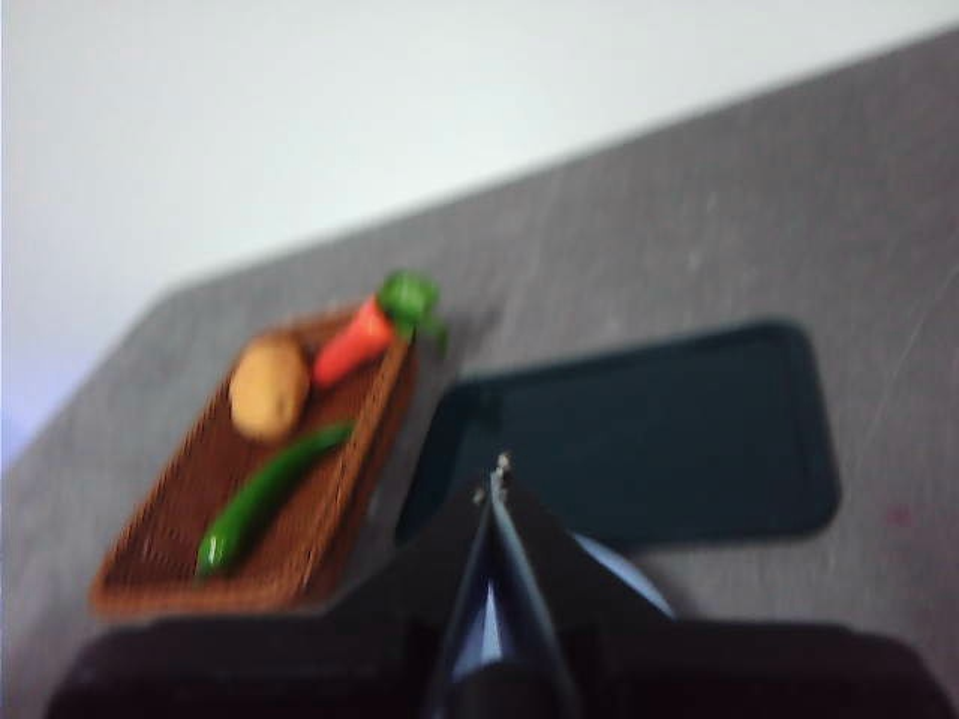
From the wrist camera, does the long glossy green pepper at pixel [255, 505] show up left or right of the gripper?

Left.

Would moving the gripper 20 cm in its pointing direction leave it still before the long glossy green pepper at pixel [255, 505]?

Yes.

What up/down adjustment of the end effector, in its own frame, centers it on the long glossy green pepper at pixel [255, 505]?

20.0 cm down.

